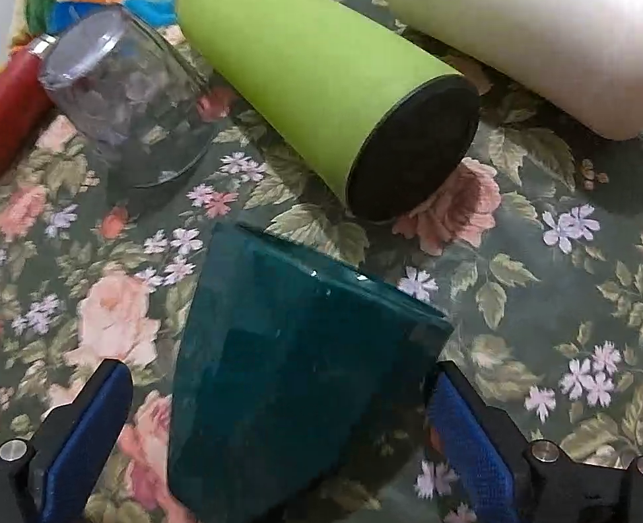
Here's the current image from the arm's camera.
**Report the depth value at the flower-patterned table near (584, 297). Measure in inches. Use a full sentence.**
The distance between the camera and the flower-patterned table near (584, 297) comes out to 5.5 inches.

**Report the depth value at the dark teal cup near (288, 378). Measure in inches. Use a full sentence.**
The distance between the camera and the dark teal cup near (288, 378) comes out to 3.4 inches.

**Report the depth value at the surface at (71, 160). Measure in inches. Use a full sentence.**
The distance between the camera and the surface at (71, 160) comes out to 9.4 inches.

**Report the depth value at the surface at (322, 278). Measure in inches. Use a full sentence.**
The distance between the camera and the surface at (322, 278) comes out to 3.2 inches.

